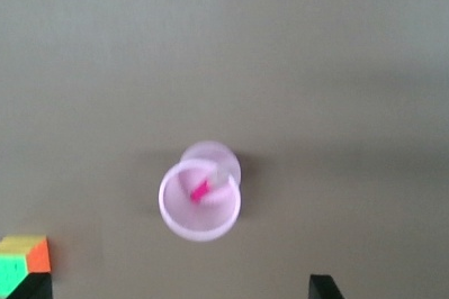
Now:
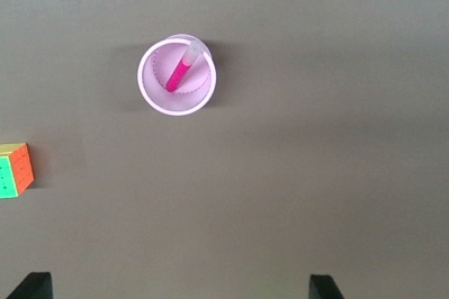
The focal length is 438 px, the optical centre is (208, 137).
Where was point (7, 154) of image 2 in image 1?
[25, 252]
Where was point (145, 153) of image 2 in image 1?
[166, 258]
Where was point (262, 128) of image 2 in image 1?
[292, 243]
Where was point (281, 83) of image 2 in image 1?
[315, 199]
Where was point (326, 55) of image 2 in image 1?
[366, 173]
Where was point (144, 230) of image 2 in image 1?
out of view
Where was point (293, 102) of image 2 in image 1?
[326, 219]
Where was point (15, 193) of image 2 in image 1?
hidden
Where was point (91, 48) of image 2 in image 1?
[118, 150]
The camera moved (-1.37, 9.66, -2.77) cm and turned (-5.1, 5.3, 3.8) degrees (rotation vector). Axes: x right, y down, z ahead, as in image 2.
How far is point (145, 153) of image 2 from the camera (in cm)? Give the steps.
Match in image 1: (166, 258)
Lens distortion: small
Corrected for the turn = (166, 258) rotated by (5.1, -5.3, -3.8) degrees = (133, 222)
Parallax in y = 222 - 153 = 69 px
Pixels from centre = 222 - 137 = 85 px
Depth = (focal length * move down - pixels from centre * move ahead) / parallax = (438 * 9.66 - 85 * (-2.77)) / 69 = (4231.08 - (-235.45)) / 69 = 4466.53 / 69 = 64.7 cm
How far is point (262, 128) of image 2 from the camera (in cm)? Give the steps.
Match in image 1: (292, 243)
Lens distortion: small
Corrected for the turn = (292, 243) rotated by (5.1, -5.3, -3.8) degrees = (255, 197)
Parallax in y = 197 - 128 = 69 px
Pixels from centre = 197 - 137 = 60 px
Depth = (focal length * move down - pixels from centre * move ahead) / parallax = (438 * 9.66 - 60 * (-2.77)) / 69 = (4231.08 - (-166.2)) / 69 = 4397.28 / 69 = 63.7 cm
